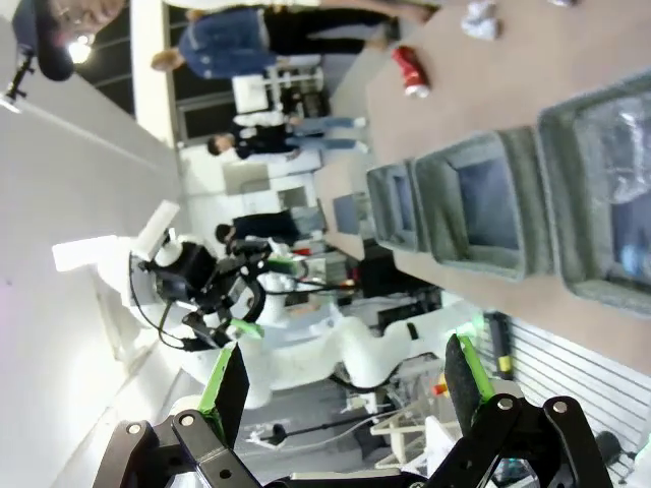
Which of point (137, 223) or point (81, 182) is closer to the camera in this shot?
point (81, 182)

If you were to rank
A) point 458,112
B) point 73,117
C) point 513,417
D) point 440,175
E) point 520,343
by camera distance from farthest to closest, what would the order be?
point 73,117 > point 520,343 > point 440,175 > point 458,112 > point 513,417

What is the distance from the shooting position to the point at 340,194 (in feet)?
7.81

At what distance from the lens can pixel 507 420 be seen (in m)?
0.09

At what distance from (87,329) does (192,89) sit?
539.9 cm

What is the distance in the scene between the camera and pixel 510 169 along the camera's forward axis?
44.6cm

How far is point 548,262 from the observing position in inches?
18.52

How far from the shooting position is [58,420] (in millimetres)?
1523

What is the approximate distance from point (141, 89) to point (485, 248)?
6848mm

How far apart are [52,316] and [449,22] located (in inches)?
92.19

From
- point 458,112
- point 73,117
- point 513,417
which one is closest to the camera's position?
point 513,417

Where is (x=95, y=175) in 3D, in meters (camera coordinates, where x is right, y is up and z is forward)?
(-1.968, 0.678, 2.763)

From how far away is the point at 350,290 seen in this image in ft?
7.50

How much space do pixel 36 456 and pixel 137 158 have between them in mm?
3601

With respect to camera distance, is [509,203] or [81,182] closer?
[509,203]

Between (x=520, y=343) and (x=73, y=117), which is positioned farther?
(x=73, y=117)

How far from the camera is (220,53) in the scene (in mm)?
2329

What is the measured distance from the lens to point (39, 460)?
121.8 cm

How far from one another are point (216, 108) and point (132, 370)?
16.811ft

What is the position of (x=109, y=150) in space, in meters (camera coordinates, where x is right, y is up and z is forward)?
(-2.102, 1.012, 3.166)

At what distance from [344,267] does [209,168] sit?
4666 mm

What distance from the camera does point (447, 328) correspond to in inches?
40.15

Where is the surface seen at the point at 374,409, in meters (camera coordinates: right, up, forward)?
(0.335, -1.008, 2.274)
